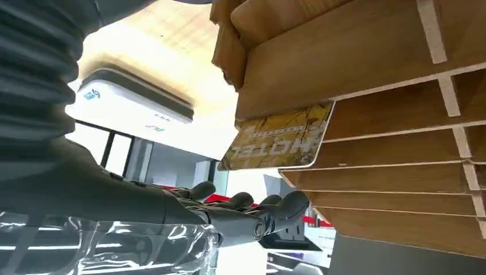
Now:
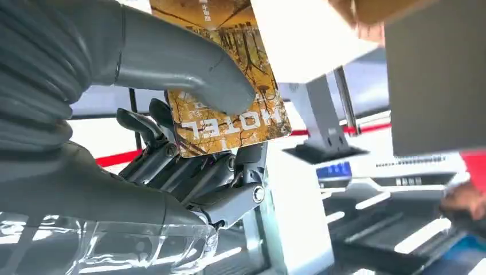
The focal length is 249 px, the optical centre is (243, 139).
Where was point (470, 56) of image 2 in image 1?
[398, 262]
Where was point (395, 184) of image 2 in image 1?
out of view
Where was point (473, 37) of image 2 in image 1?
[402, 246]
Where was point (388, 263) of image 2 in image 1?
out of view
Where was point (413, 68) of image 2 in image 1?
[355, 245]
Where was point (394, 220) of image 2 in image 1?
out of view
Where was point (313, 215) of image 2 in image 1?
out of view
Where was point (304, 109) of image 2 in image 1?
[273, 188]
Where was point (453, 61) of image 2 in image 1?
[385, 258]
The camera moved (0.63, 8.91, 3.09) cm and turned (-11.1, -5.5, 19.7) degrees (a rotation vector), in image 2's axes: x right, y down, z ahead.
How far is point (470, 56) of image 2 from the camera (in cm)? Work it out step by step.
Same point in image 1: (398, 262)
Lens distortion: small
With the camera's turn undone = (398, 262) rotated by (11.1, 5.5, -19.7) degrees = (449, 151)
Shift in y = 151 - 56 = 95 px
Pixels from centre = 151 - 139 = 12 px
Depth = (focal length * move down - pixels from centre * move ahead) / shift = (249 * 8.91 - 12 * 3.09) / 95 = (2218.59 - 37.08) / 95 = 2181.51 / 95 = 23.0 cm
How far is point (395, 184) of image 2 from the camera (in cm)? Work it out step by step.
Same point in image 1: out of view, so can't triangulate
Depth: about 704.6 cm
